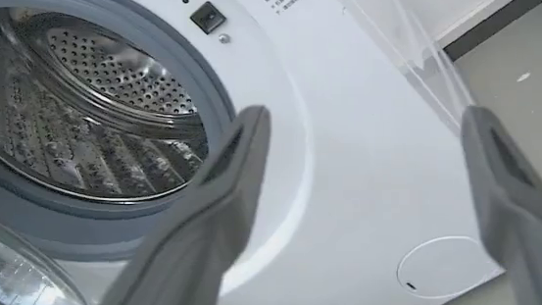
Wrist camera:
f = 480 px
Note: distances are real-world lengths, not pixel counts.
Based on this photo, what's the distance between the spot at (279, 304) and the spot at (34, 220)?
29.9 centimetres

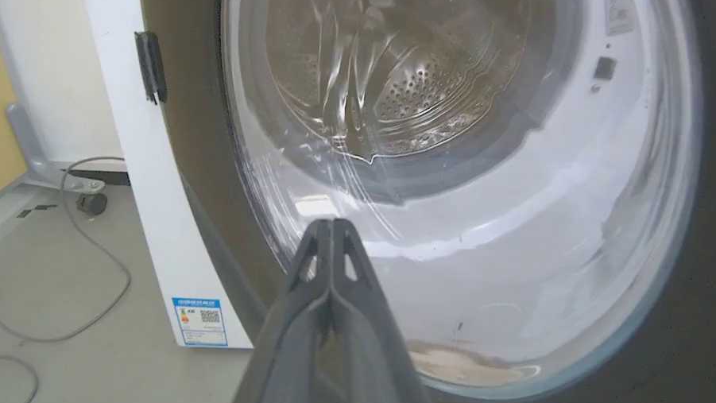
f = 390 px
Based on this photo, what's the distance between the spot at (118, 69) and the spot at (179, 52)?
8.7 centimetres

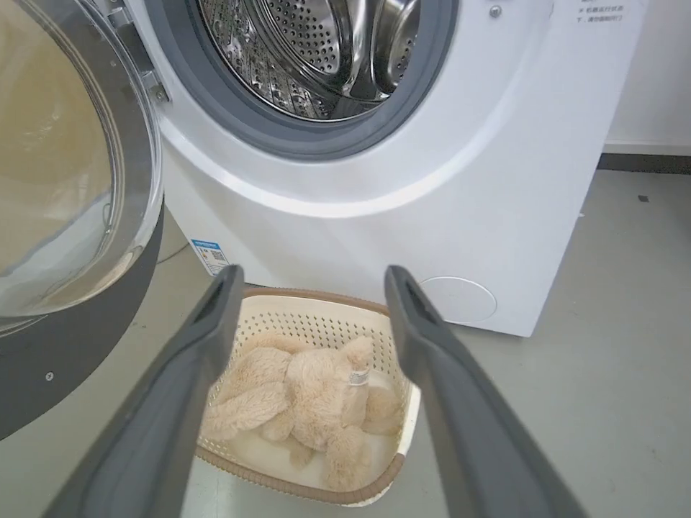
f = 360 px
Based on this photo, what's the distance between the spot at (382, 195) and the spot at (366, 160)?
5.2 centimetres

